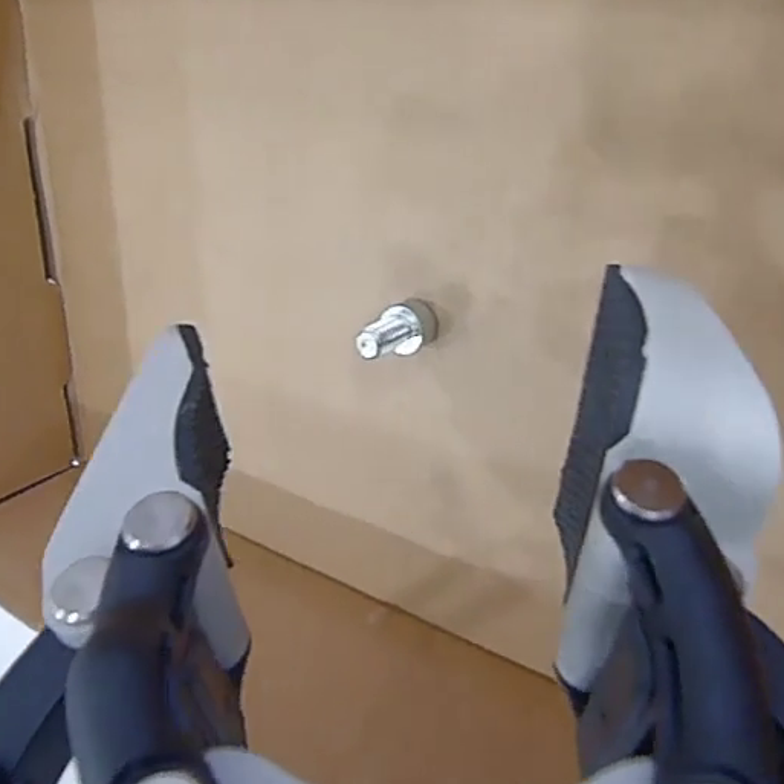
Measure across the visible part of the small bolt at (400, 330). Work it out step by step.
Actual size ≈ 2.1 cm
Edge pixels: (357, 352), (437, 312)
Size in the image = √((437 - 357)² + (352 - 312)²) = 89 px
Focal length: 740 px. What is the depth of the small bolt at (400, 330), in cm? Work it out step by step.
Depth = focal length · actual size / size in the image = 740 · 2.1 / 89 = 17.5 cm
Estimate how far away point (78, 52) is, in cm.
21.7
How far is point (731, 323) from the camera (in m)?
0.143
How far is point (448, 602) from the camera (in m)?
0.207
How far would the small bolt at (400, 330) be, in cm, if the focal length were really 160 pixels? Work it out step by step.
Depth = focal length · actual size / size in the image = 160 · 2.1 / 89 = 3.8 cm
